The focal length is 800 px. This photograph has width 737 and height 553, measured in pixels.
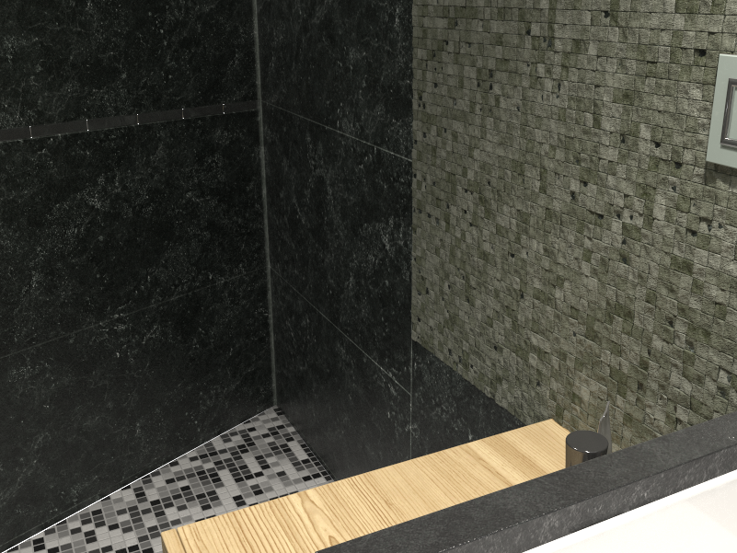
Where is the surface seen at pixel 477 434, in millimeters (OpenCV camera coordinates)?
(220, 318, 1606)

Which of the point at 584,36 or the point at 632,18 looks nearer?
the point at 632,18

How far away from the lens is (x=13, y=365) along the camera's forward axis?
7.04 feet

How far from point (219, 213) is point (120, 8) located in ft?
2.16

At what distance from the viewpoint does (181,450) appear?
264 cm

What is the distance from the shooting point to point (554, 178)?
1245 millimetres

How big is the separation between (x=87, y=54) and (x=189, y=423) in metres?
1.16

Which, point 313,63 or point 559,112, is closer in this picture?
point 559,112

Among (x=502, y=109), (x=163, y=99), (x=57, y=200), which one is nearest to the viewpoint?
(x=502, y=109)

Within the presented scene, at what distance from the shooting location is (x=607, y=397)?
3.95 ft

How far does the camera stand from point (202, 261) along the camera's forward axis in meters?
2.55

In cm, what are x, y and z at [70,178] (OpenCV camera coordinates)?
(-75, -25, 216)

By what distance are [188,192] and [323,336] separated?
1.91 ft

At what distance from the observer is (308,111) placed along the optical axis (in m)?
2.21

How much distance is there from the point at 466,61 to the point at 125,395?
151cm

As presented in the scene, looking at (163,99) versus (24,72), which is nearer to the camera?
(24,72)

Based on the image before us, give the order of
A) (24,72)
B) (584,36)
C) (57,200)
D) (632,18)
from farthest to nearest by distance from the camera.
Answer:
(57,200) → (24,72) → (584,36) → (632,18)

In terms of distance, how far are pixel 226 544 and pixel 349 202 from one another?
1.11 m

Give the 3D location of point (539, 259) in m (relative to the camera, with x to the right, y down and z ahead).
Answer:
(0.28, -0.03, 1.31)

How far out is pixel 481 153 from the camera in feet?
4.72

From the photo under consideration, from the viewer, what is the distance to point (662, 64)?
1000 mm

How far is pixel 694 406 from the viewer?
40.8 inches

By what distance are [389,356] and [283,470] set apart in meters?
0.78
